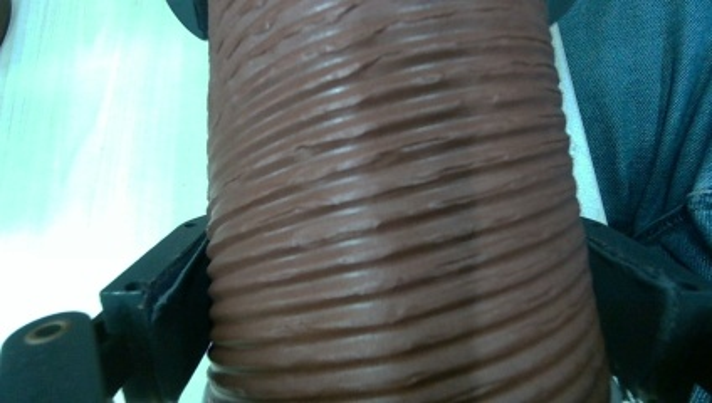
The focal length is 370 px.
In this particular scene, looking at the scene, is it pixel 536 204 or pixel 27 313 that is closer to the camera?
pixel 536 204

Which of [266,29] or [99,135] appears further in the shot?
[99,135]

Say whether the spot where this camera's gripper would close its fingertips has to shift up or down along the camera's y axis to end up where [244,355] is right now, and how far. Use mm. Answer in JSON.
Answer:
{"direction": "down", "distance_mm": 18}

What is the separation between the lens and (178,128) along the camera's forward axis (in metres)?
0.19

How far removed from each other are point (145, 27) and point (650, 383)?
267 millimetres

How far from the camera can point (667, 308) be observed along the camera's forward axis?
0.194ft

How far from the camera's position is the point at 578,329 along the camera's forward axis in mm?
57

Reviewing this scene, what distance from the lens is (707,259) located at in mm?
171

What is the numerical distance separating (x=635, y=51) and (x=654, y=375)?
0.22 meters

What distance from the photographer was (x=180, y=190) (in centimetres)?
18.2

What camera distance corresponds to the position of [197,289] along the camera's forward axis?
7.3 centimetres

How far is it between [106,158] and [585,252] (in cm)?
22.2

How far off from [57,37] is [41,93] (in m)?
0.04

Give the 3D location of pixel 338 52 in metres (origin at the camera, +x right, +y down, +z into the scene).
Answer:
(-0.003, -0.021, 0.052)

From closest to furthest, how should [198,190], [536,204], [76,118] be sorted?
[536,204] < [198,190] < [76,118]

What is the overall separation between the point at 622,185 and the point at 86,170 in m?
0.31

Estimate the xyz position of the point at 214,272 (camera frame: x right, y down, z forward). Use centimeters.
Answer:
(-2.6, 1.3, 6.7)

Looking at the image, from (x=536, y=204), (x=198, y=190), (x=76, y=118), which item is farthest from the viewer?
(x=76, y=118)

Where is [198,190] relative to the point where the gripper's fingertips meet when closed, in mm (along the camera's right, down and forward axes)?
(-87, -13, 67)

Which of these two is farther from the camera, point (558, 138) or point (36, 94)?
point (36, 94)

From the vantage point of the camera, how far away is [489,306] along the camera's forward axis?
0.05 m

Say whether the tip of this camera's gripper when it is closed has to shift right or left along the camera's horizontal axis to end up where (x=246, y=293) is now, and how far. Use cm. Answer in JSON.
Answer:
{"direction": "left", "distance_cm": 2.7}

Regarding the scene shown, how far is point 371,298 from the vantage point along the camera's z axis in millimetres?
50

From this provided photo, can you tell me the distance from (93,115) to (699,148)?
32.5 centimetres

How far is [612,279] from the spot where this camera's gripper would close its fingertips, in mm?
60

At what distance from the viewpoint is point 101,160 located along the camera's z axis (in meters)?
0.20

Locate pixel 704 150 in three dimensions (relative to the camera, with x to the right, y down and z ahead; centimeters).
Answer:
(17.5, -2.6, 18.2)
